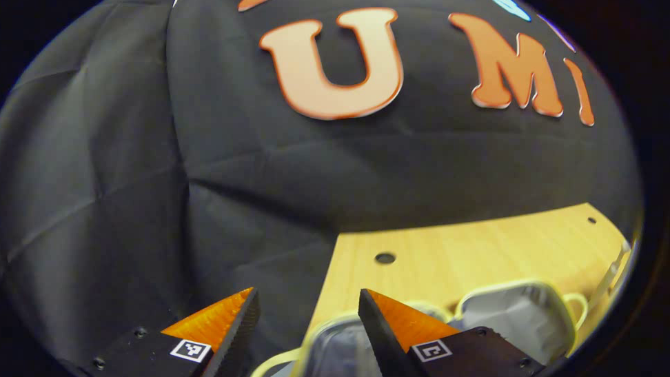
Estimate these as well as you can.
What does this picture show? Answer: A gripper with orange-tipped fingers points toward gray containers with pale yellow rims on a light wooden surface, with large letters on a dark cloth behind them.
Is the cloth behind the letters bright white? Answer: No, it's black or dark gray.
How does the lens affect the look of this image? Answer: It's a wide fisheye view, with curved distortion and dark corners around the rounded frame.
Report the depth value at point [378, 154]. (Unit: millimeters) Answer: About 554 millimeters
